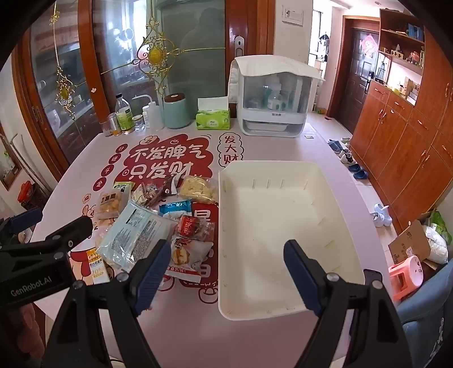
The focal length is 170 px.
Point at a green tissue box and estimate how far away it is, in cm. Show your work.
Location: (206, 119)
Edge pixels: (195, 120), (230, 119)
Size in pixels = sqrt((230 - 195)**2 + (120 - 119)**2) = 35 px
Physical size ~ 13.2 cm
Depth = focal length * physical size / size in pixels = 170 * 13.2 / 35 = 64.1 cm
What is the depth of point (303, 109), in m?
0.521
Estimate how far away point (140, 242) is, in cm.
30.0
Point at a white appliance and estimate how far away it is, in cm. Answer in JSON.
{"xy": [272, 90], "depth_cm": 48.9}
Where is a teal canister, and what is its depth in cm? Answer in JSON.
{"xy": [177, 118], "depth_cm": 63.3}
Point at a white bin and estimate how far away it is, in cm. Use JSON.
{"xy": [271, 203], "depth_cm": 41.1}
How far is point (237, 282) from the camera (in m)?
0.291
